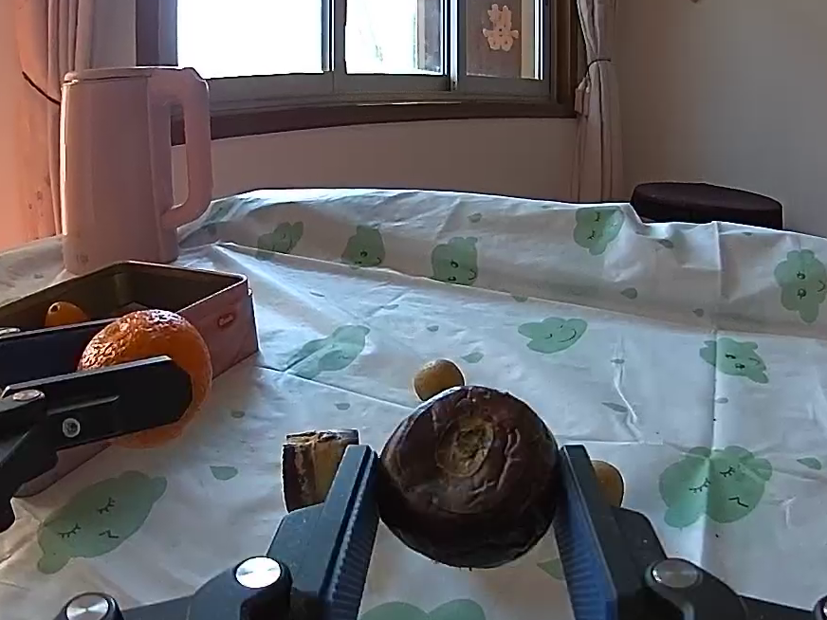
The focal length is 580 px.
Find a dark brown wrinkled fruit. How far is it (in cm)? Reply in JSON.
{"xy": [471, 481], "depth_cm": 10.5}
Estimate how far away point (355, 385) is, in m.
0.32
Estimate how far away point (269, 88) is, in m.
1.42
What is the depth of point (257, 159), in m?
1.40
